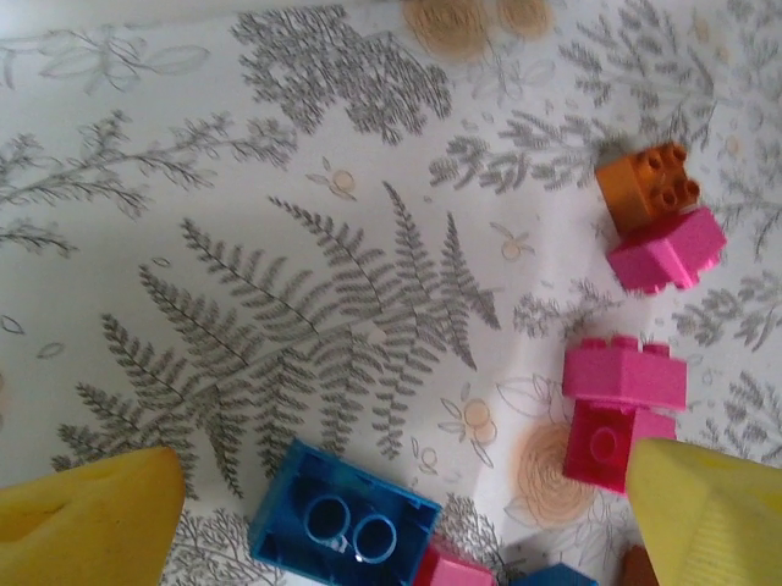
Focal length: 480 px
Measured from the fingertips in the gripper frame, the blue brick near 343,519 lies 1 inch left, 2 inches down and 1 inch forward.
